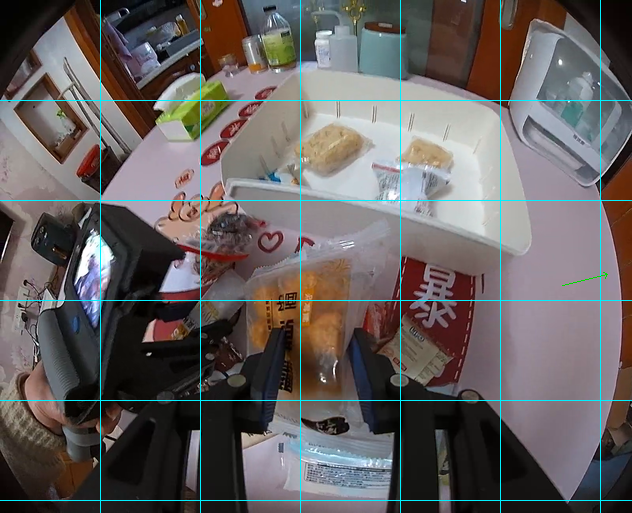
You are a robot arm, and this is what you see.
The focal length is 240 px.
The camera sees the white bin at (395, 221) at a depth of 0.189 m.
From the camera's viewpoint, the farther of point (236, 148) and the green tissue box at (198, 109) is the green tissue box at (198, 109).
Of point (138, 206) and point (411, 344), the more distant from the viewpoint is point (138, 206).
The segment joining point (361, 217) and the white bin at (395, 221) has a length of 0.030 m.
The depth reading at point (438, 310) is 0.229 m.
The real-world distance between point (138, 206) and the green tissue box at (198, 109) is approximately 0.217 m.
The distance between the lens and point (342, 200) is 0.185 m.
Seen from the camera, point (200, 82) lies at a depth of 0.341 m.
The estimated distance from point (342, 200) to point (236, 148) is 0.146 m.
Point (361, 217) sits 0.202 m from the camera.
